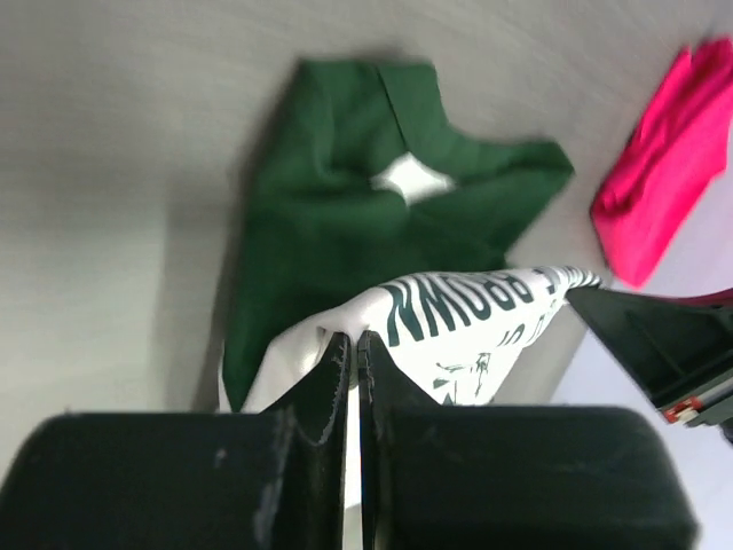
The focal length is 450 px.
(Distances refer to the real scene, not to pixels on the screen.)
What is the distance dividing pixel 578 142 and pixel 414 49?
0.214m

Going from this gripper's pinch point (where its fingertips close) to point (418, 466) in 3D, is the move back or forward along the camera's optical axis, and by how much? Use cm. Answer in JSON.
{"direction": "back", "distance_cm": 11.3}

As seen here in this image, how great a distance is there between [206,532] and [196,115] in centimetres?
14.9

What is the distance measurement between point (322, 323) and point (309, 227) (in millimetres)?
62

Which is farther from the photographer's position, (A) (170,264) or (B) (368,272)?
(B) (368,272)

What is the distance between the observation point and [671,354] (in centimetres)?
27.4

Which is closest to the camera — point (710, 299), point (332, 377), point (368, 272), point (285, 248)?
point (332, 377)

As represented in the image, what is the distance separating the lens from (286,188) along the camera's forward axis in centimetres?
18.1

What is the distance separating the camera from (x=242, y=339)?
194mm

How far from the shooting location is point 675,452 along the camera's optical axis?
32 millimetres

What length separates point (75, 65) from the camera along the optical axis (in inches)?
4.81

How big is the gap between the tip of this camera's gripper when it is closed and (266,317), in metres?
0.059

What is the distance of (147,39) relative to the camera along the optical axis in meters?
0.130

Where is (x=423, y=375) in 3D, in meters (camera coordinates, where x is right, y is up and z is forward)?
(0.024, -0.041, 0.191)

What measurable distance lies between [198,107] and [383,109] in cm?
8.1

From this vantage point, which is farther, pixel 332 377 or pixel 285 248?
pixel 285 248

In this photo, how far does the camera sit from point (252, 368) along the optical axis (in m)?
0.193

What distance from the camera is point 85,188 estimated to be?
0.138m

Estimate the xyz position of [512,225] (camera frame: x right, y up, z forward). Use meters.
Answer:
(0.103, 0.037, 0.320)

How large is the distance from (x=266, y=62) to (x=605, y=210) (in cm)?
38.3

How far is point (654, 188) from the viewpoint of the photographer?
446 mm

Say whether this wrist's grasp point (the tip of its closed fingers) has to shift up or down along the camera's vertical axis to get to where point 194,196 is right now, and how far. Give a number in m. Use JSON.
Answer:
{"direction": "up", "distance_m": 0.048}

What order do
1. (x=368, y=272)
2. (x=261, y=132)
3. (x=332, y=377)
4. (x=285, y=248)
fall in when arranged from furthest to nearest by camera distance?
(x=368, y=272), (x=285, y=248), (x=261, y=132), (x=332, y=377)

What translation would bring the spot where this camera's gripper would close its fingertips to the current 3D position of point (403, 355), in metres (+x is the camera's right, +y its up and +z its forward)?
(0.017, -0.012, 0.025)

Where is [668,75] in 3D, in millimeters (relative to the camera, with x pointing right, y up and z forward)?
(276, 186, 407)

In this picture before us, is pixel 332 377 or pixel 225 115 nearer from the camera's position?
pixel 332 377

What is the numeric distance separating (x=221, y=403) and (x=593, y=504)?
0.203 m
